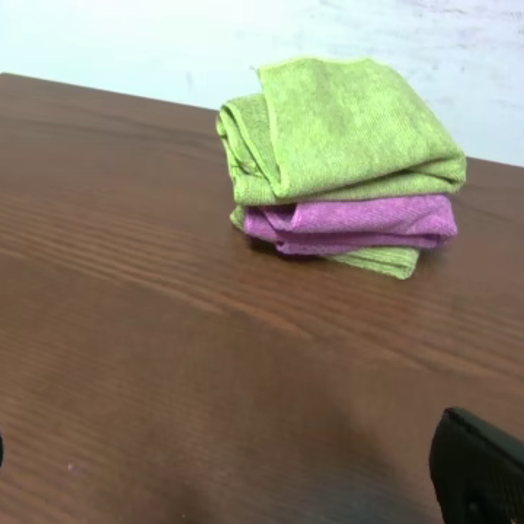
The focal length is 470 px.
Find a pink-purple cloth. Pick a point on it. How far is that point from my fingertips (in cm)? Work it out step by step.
Where the fingertips would meet: at (207, 430), depth ≈ 9.5 cm
Pink-purple cloth: at (313, 227), depth ≈ 32.4 cm
Ahead = object depth - fingertip depth = 32.4 - 9.5 = 22.9 cm
Right of the fingertips ≈ 7.0 cm
Down from the fingertips ≈ -5.8 cm
Total distance = √(ahead² + right² + down²) = √(22.9² + 7.0² + (-5.8)²) = 24.6 cm
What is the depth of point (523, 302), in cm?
35.7
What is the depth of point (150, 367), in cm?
29.4
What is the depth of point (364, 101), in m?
0.340
